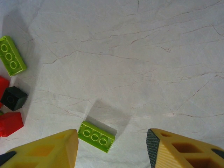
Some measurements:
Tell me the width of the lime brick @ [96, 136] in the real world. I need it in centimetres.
3.3 cm

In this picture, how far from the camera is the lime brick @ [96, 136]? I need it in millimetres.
245 mm

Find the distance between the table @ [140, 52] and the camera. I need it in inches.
8.3 in

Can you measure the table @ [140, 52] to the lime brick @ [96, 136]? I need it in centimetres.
16.3 cm

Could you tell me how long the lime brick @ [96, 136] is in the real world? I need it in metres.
0.065 m

